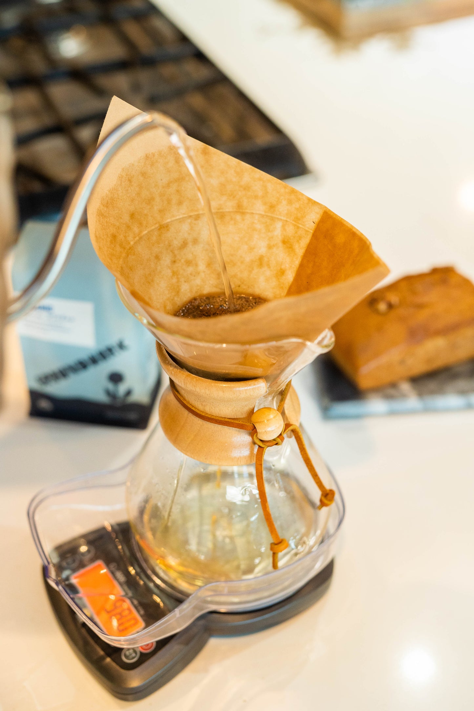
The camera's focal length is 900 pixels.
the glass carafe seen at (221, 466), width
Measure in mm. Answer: Maybe 142 millimeters.
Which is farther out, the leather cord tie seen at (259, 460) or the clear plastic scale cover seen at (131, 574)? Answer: I'd go with the clear plastic scale cover.
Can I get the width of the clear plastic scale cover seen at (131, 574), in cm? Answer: 17.9 centimeters
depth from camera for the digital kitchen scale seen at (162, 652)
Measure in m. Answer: 0.522 meters or so.
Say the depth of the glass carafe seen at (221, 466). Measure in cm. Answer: The camera is 51.8 centimeters from the glass carafe seen at (221, 466).
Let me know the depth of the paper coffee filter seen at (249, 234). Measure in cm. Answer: It's 52.3 centimeters away.
